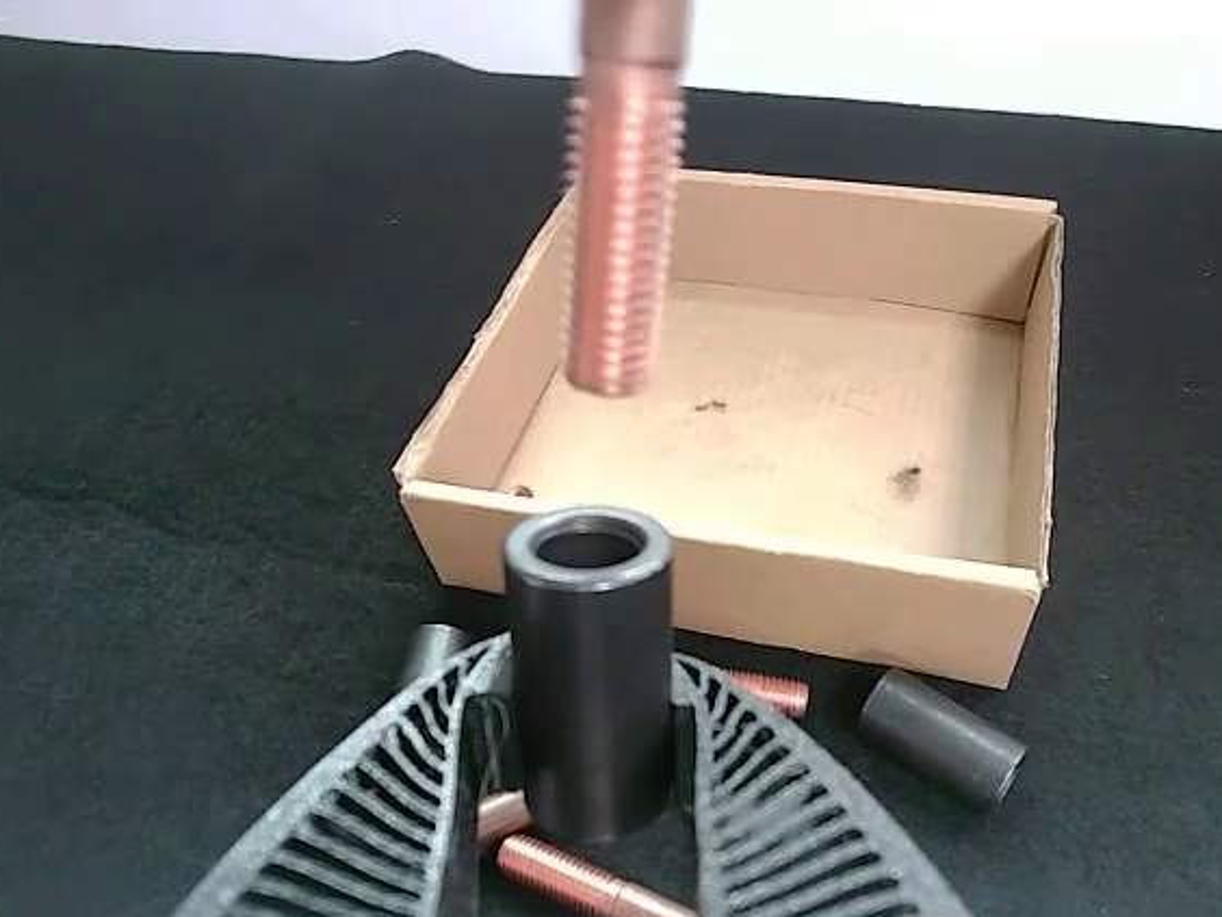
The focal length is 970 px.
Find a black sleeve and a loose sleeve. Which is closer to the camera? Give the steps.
Black sleeve: at (588, 618), depth ≈ 11.2 cm
Loose sleeve: at (945, 740), depth ≈ 24.1 cm
Comparison: 11.2 < 24.1
Closer to the camera: black sleeve
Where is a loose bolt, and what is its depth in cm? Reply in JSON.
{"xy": [594, 894], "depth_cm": 22.6}
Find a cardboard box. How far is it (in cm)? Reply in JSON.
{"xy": [800, 588], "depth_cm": 26.8}
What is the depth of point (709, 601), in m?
0.281
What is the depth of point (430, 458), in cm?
28.4
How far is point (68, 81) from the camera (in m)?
0.597
